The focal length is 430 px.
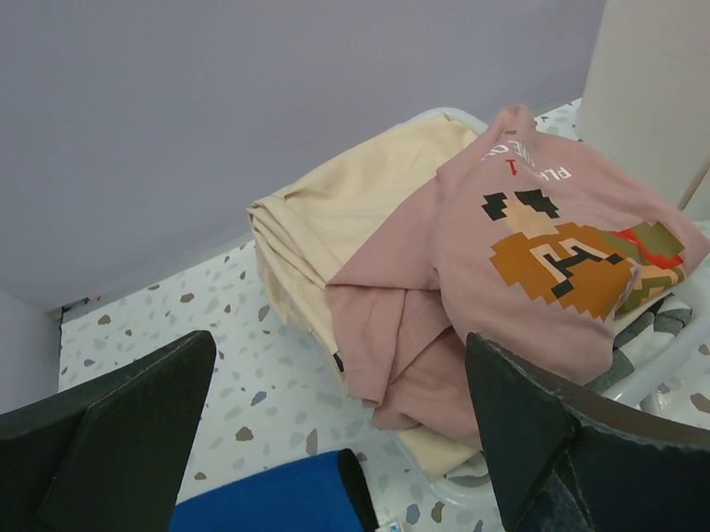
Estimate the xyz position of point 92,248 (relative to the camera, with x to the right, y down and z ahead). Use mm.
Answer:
(-343, -26, 545)

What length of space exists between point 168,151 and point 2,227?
0.677 ft

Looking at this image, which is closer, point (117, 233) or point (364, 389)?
point (364, 389)

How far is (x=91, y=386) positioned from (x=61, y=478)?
0.083 ft

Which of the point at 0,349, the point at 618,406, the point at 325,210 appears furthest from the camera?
the point at 0,349

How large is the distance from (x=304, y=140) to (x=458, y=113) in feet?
0.62

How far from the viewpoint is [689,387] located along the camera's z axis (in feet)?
1.24

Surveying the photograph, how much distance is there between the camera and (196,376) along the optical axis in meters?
0.13

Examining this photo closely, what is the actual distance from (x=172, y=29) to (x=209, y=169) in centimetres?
16.1

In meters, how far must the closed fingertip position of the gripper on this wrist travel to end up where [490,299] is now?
0.14

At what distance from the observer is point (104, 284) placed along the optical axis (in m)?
0.60

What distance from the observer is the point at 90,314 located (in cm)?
56.9

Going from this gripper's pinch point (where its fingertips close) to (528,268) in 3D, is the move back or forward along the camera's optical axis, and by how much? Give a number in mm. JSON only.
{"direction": "forward", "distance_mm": 115}

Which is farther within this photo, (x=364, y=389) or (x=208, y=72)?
(x=208, y=72)

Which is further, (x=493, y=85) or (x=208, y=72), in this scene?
(x=493, y=85)

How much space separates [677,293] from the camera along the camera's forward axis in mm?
324

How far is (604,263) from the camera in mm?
276

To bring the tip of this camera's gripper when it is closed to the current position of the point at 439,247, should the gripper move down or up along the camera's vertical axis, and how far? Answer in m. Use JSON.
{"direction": "up", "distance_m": 0.038}

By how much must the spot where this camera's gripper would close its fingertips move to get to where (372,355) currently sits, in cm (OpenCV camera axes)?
(1.5, 3.3, 14.3)

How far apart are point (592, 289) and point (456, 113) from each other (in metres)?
0.28

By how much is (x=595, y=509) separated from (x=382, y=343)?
23.0 cm

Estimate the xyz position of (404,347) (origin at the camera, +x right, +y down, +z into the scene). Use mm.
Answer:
(28, 53, 293)

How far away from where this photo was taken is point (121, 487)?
0.295ft

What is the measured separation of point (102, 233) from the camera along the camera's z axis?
0.53m

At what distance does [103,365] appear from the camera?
1.709ft

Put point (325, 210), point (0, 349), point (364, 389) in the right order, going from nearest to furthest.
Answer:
point (364, 389)
point (325, 210)
point (0, 349)

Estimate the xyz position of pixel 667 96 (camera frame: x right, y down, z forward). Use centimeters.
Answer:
(29.6, -16.8, 41.5)
